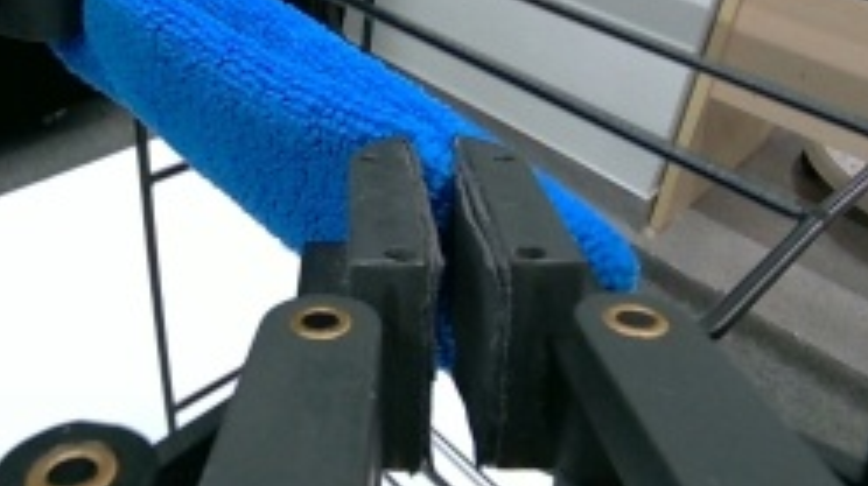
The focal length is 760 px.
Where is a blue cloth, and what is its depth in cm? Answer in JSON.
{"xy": [246, 85], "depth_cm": 13.4}
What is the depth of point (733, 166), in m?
1.75
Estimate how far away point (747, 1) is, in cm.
128.9
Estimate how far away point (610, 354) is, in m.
0.06
